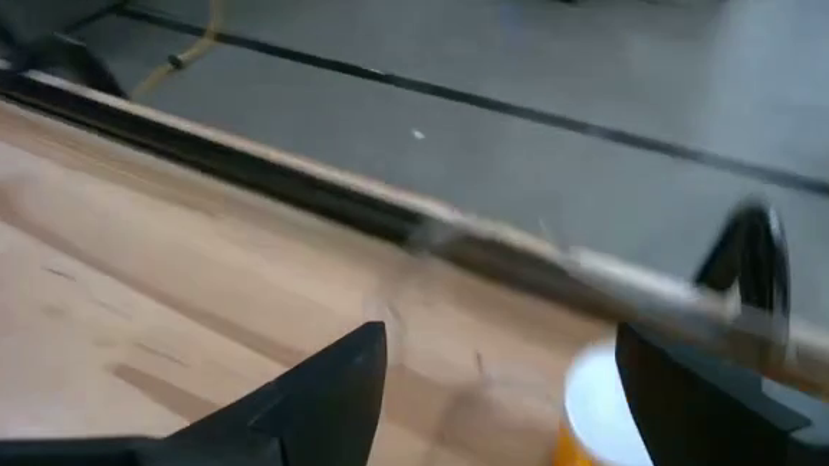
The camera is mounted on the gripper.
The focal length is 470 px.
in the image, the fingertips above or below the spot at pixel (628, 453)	Above
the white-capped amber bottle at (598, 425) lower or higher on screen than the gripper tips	Lower
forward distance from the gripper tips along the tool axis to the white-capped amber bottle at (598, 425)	40 millimetres
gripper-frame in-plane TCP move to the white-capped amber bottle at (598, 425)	Right 38 millimetres; down 59 millimetres
